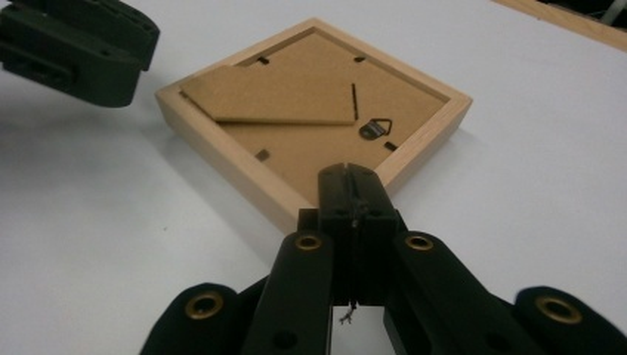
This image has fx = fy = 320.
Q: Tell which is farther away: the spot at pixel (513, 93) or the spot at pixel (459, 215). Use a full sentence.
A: Of the spot at pixel (513, 93) and the spot at pixel (459, 215), the one with the larger depth is the spot at pixel (513, 93).
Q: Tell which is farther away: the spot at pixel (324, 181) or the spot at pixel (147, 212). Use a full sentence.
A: Of the spot at pixel (324, 181) and the spot at pixel (147, 212), the one with the larger depth is the spot at pixel (147, 212).
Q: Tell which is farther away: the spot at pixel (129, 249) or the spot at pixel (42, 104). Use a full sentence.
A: Of the spot at pixel (129, 249) and the spot at pixel (42, 104), the one with the larger depth is the spot at pixel (42, 104).
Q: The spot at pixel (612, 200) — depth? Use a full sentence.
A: In this image, the depth of the spot at pixel (612, 200) is roughly 0.173 m.
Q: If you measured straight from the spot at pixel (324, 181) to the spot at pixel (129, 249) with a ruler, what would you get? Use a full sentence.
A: In the real scene, the spot at pixel (324, 181) and the spot at pixel (129, 249) are separated by 0.108 m, point to point.
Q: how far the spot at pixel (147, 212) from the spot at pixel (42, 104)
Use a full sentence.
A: The straight-line distance between the spot at pixel (147, 212) and the spot at pixel (42, 104) is 0.117 m.
